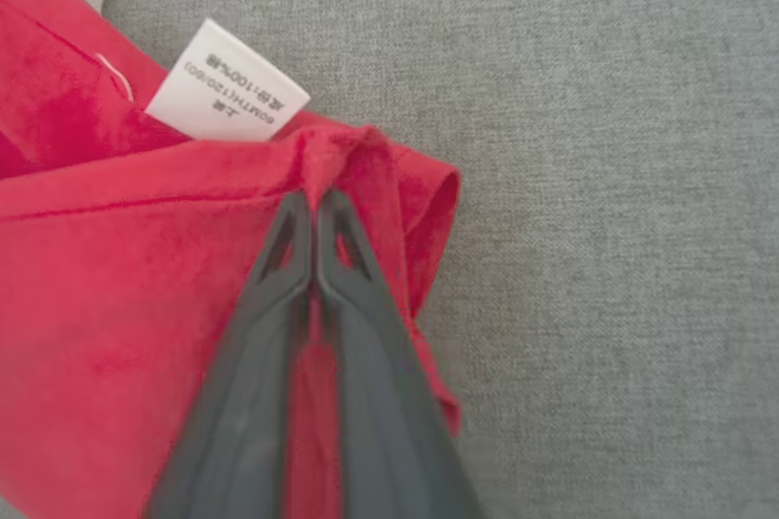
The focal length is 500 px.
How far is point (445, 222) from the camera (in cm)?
12.4
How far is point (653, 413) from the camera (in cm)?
11.6
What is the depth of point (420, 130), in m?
0.136
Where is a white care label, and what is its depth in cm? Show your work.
Location: (226, 84)
Opposite edges: (176, 63), (277, 133)
Apparent size = sqrt((277 - 176)^2 + (133 - 63)^2) = 123 px
Physical size ≈ 2.6 cm
Distance = focal length * physical size / apparent size = 500 * 2.6 / 123 = 10.6 cm
